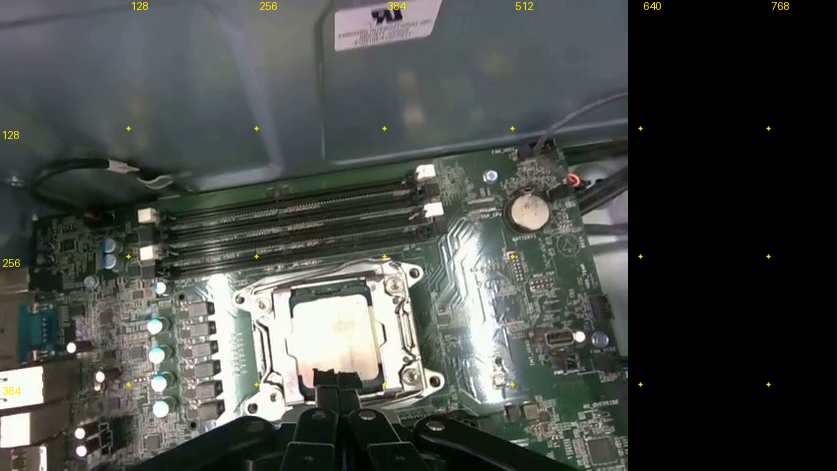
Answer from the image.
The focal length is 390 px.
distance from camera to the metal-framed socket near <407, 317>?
0.201 metres.
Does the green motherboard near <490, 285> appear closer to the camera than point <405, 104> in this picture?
Nope.
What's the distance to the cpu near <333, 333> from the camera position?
0.199 metres.
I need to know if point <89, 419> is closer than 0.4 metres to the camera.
Yep.
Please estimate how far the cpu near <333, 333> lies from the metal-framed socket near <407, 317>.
0.040 metres.
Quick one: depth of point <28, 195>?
0.184 metres.
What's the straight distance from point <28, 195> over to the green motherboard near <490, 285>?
0.237 metres.
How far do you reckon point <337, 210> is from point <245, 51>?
0.112 metres.
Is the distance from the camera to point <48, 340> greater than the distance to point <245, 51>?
Yep.
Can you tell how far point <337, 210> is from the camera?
0.217 metres.
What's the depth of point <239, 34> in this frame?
0.111 metres.
